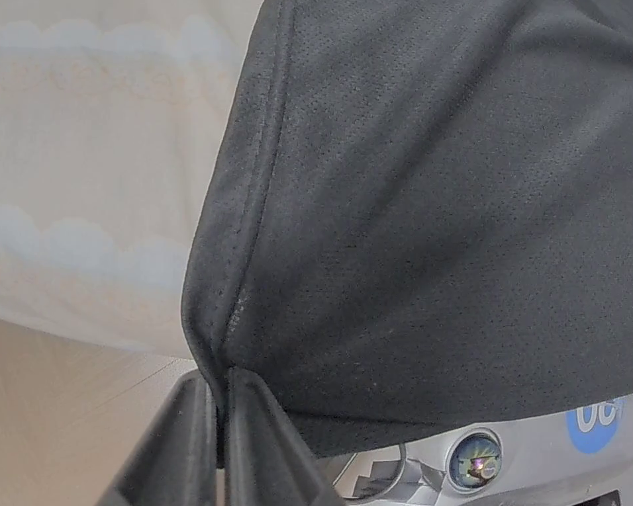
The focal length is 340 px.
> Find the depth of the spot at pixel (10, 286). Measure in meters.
Roughly 0.092 m
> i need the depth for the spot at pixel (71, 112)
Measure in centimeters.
Roughly 8.6 cm
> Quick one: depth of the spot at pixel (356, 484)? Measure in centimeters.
Roughly 27.0 cm
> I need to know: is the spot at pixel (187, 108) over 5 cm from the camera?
Yes
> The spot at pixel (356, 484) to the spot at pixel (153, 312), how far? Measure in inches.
Roughly 10.2 in
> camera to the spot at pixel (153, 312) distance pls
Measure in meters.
Roughly 0.098 m
